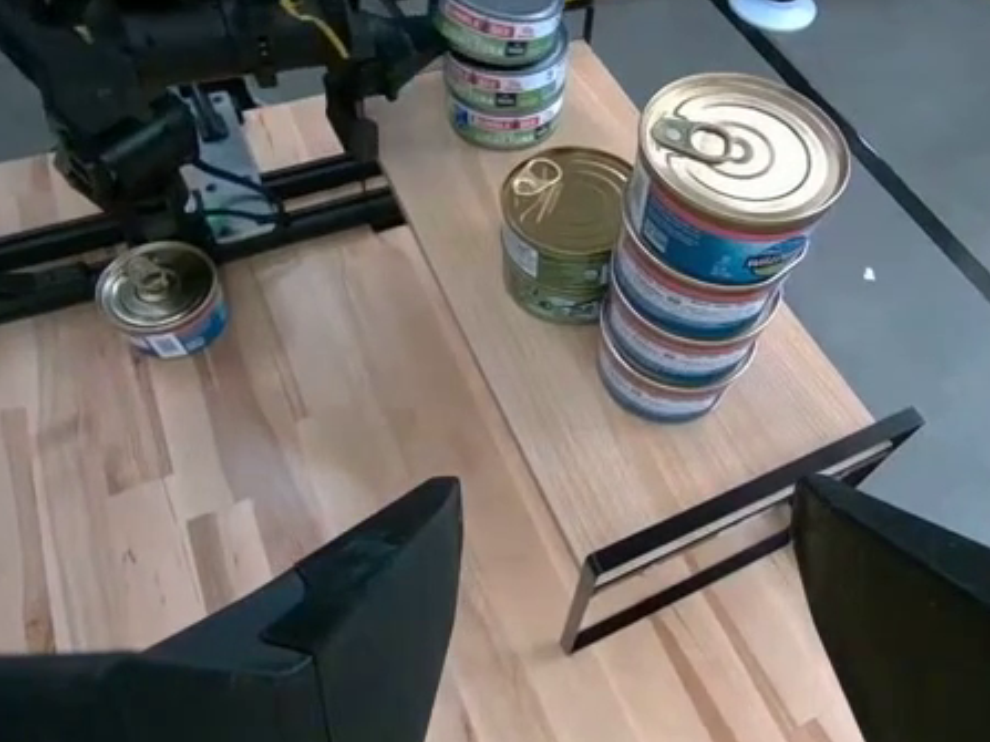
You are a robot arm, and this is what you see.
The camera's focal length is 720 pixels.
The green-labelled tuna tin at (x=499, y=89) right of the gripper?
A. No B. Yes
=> A
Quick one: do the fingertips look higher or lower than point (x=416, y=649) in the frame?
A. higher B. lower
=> A
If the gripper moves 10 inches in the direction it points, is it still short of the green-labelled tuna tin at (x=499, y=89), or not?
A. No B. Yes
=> B
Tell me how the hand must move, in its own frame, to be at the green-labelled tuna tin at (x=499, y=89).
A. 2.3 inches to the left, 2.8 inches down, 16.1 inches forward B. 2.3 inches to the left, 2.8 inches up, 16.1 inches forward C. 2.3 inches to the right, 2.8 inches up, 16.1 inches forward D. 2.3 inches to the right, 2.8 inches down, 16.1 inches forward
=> B
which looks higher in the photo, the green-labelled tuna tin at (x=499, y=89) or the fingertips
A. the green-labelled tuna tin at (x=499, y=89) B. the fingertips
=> A
